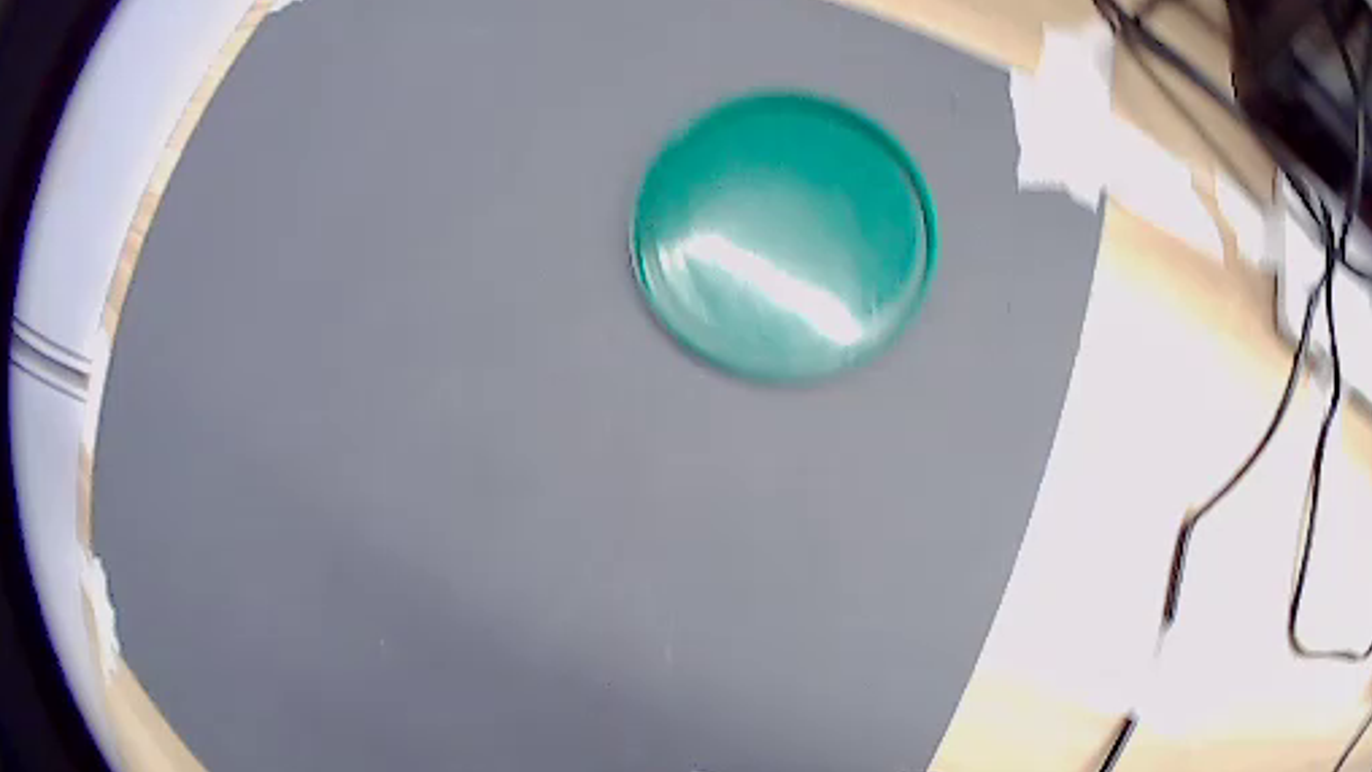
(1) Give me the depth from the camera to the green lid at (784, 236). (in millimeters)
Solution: 214 mm
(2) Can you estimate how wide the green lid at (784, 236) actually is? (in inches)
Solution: 3.4 in
